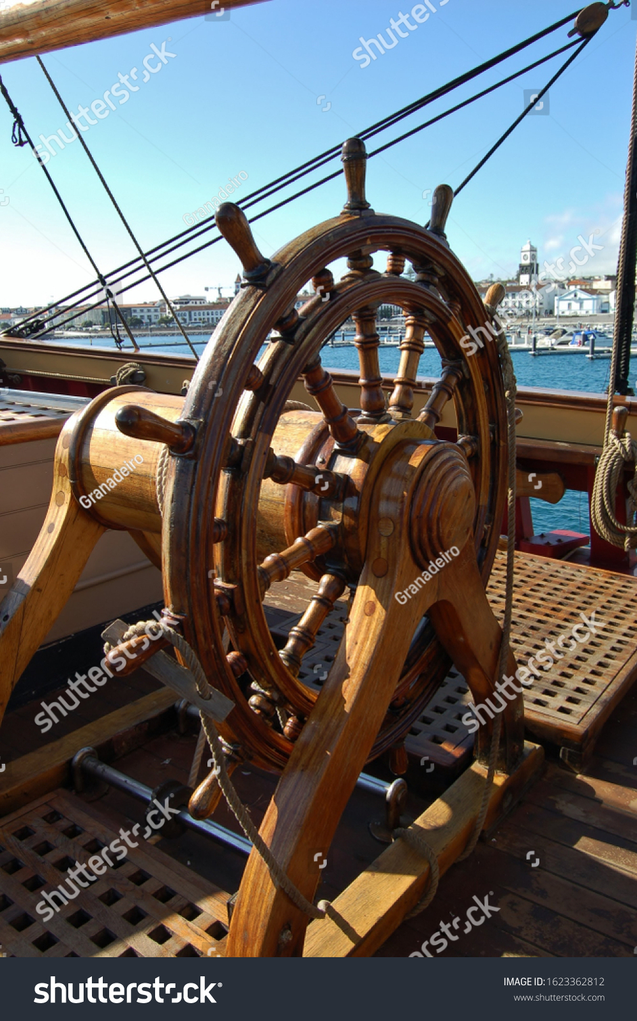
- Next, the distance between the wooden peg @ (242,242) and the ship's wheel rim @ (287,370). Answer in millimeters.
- Best guess: 269 mm.
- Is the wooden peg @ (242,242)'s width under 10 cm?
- Yes
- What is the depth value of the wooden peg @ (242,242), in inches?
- Roughly 82.3 in from the viewpoint.
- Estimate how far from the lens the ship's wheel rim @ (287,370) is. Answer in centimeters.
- 217.5 cm or so.
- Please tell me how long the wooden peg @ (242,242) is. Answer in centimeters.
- Best guess, 17.3 cm.
